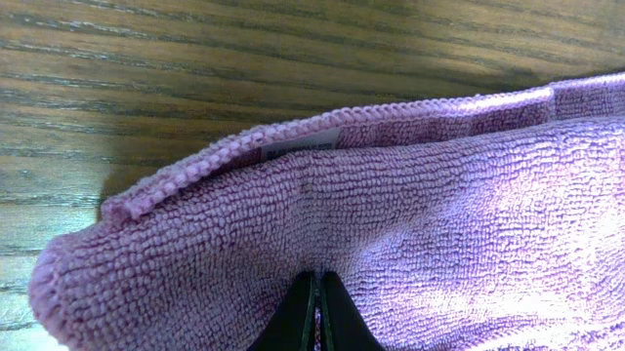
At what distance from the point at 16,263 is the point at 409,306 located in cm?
10.7

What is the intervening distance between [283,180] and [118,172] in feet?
0.136

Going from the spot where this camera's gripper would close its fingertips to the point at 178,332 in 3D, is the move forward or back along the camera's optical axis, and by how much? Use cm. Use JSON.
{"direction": "back", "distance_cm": 2.0}

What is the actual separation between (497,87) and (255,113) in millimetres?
83

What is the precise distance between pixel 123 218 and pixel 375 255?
0.065 meters

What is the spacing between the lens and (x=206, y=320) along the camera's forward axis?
7.8 centimetres

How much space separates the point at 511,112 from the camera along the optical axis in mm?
103

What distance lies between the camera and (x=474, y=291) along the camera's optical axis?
104mm

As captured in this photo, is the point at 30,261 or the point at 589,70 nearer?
the point at 30,261

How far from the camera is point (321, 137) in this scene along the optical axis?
0.084 m

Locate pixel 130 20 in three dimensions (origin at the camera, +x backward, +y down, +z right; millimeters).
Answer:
(-73, -36, -43)

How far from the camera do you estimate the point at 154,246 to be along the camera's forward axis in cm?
6.8

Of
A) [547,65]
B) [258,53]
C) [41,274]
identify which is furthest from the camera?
[547,65]

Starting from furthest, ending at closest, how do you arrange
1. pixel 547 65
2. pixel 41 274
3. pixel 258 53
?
pixel 547 65
pixel 258 53
pixel 41 274

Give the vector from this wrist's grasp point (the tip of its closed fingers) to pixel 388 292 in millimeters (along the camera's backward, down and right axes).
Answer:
(-1, 1, 23)

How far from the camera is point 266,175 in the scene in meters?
0.076

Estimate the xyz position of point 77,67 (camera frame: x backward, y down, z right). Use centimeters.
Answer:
(-7.1, -2.5, -5.4)

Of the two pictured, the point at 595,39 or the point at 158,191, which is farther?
the point at 595,39

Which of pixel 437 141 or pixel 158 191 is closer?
pixel 158 191

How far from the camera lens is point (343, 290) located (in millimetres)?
80

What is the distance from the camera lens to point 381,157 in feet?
0.280

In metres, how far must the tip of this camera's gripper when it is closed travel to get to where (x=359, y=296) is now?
0.015

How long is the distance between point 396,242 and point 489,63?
0.068 meters

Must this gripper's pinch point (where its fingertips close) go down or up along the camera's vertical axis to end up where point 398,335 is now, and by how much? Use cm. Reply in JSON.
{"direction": "down", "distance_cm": 1.8}

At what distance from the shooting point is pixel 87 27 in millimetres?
70

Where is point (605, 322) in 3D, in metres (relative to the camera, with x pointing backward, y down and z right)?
(-0.128, 0.059, 0.118)

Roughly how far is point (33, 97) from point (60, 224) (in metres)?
0.030
